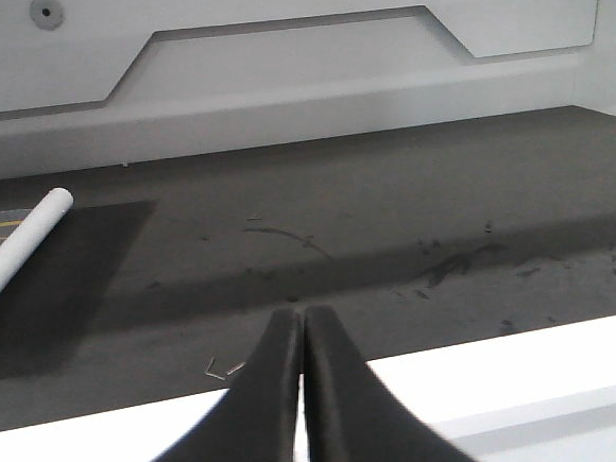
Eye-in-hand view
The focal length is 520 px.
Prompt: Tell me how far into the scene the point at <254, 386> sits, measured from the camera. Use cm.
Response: 8.4cm

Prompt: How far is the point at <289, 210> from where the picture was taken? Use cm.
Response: 72.1cm

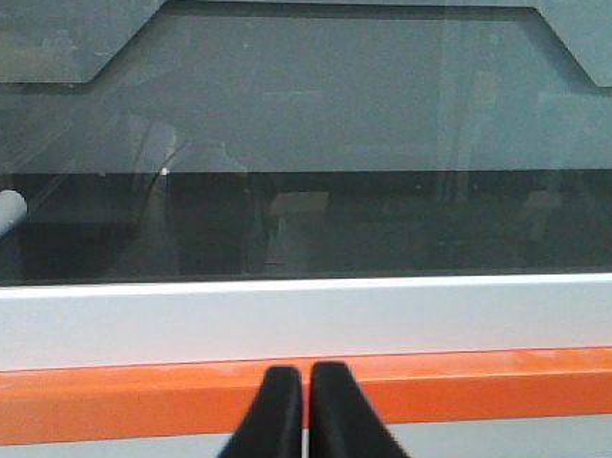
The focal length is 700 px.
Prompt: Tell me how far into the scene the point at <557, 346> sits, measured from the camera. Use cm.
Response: 33.4cm

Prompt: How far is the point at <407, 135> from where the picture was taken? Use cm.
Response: 103.4cm

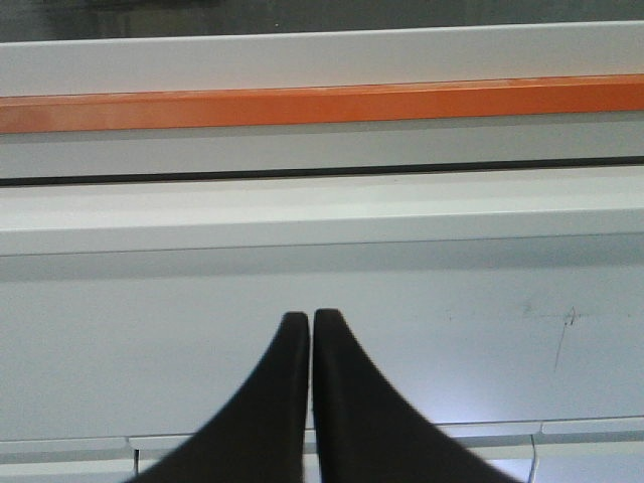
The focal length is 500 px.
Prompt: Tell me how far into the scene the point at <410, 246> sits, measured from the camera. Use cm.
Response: 35.4cm

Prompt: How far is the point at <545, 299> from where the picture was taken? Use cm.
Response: 37.9cm

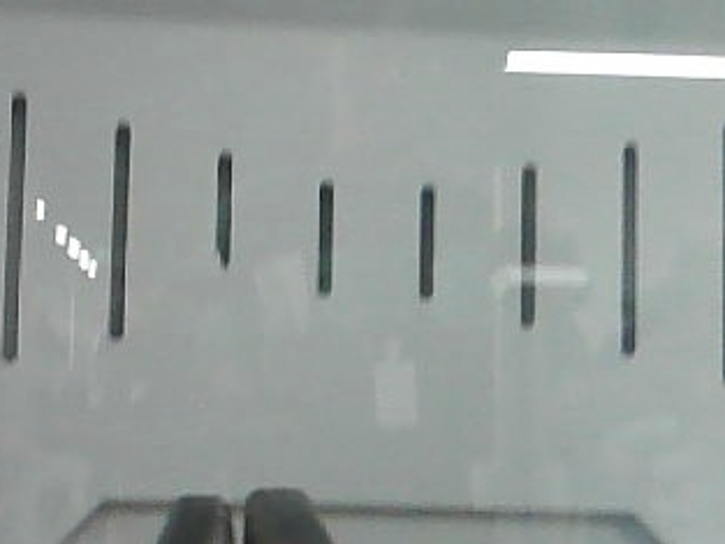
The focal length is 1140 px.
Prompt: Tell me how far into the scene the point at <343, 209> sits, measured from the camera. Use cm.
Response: 110.1cm

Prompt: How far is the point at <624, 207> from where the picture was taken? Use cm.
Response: 115.0cm

